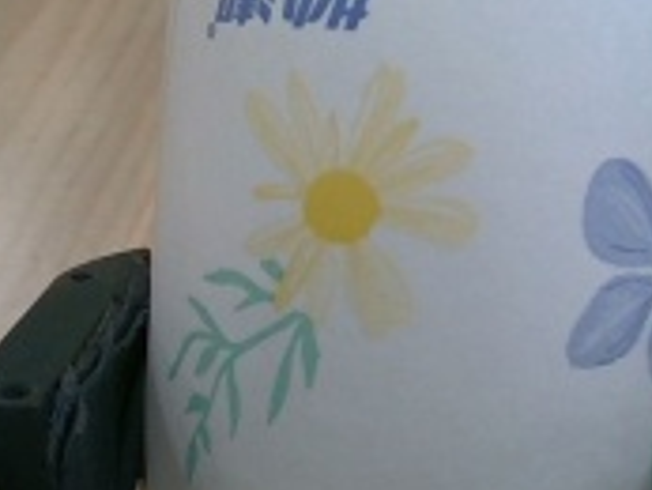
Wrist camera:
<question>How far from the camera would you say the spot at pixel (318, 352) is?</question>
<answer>7.2 centimetres</answer>
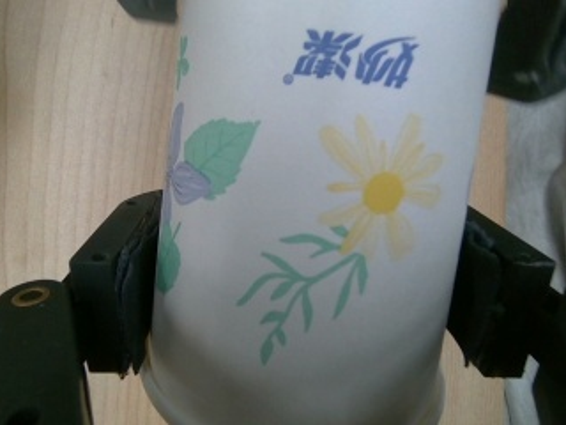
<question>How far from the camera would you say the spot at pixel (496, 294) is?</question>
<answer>6.3 centimetres</answer>
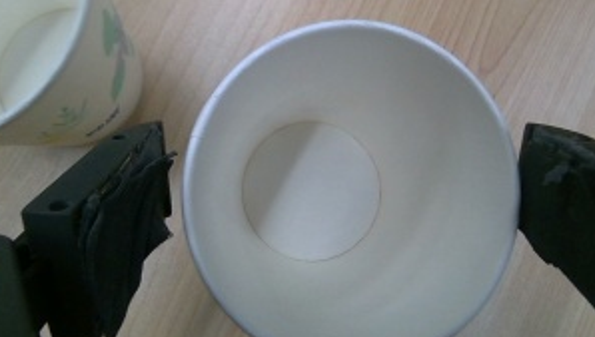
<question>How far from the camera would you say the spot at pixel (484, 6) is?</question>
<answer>18.1 centimetres</answer>
